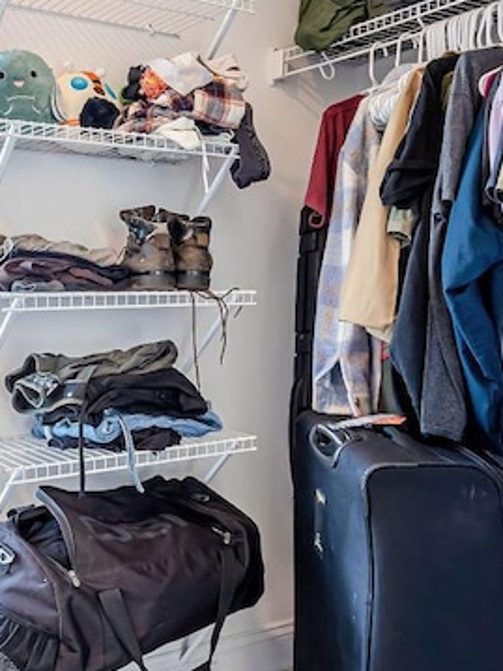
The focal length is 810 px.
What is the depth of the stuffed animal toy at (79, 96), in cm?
189.4
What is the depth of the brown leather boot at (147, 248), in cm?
192.3
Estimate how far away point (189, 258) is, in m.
1.958
